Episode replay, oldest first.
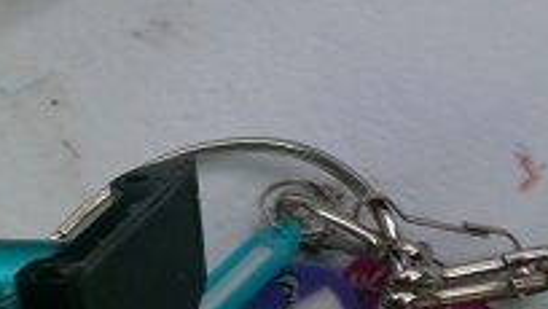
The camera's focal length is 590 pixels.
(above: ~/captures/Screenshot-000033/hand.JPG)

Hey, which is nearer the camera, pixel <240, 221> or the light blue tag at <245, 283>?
light blue tag at <245, 283>

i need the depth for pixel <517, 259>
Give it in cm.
11.4

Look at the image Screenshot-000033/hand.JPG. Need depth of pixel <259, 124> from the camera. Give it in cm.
15.4

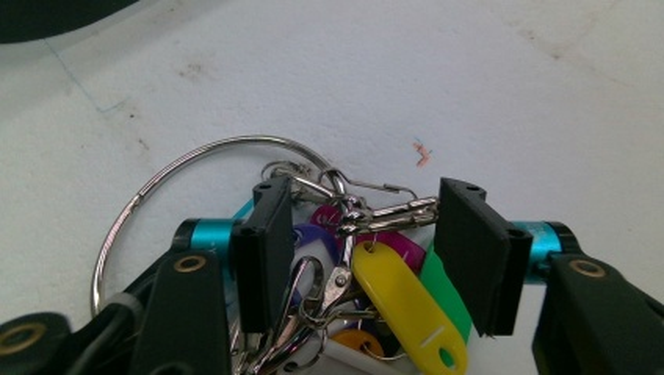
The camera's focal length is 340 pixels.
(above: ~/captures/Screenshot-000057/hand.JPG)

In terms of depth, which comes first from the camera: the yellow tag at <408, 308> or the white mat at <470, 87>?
yellow tag

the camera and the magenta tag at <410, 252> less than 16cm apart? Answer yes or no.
yes

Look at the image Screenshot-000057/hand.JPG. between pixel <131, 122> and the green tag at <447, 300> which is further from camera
pixel <131, 122>

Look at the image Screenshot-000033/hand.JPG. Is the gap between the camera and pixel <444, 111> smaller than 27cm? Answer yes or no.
yes

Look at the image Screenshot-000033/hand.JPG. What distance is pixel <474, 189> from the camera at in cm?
13.8

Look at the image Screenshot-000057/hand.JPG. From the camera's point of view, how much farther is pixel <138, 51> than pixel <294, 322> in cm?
5.4

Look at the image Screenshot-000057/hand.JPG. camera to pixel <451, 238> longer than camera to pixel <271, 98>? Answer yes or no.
no

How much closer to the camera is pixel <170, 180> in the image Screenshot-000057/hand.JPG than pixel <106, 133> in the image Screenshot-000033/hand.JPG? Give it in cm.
2.4

